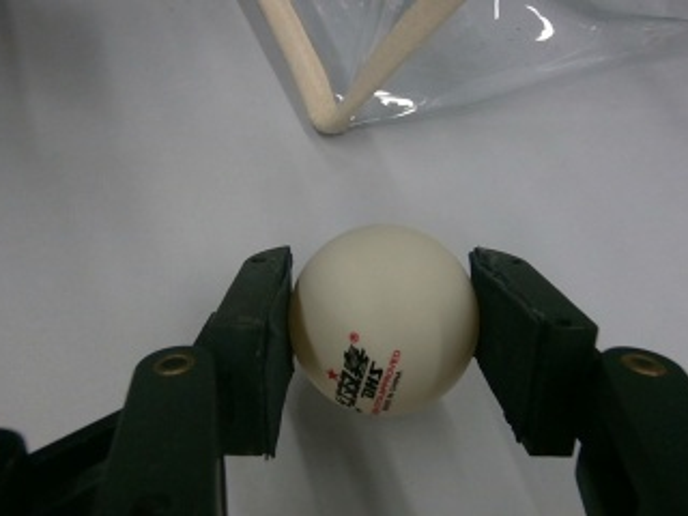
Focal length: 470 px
(1) How far into the scene is the white ball at pixel (383, 319), counting from the camera? Answer in centimetres.
Solution: 6.9 centimetres
(2) The spot at (502, 244) farther than the spot at (254, 297) by? Answer in centimetres.
Solution: 6.5 centimetres
(3) Which is further into the scene, the spot at (609, 276) or the spot at (523, 110)?
Solution: The spot at (523, 110)
(4) Give me the depth of the spot at (246, 224). Answer in centimetres.
Solution: 13.6 centimetres
(5) Depth to the spot at (123, 110), please. Answer in centimetres.
Solution: 15.0 centimetres
(6) Find the distance between the spot at (609, 65) and the camera. Answer in centimetres.
Solution: 18.0 centimetres
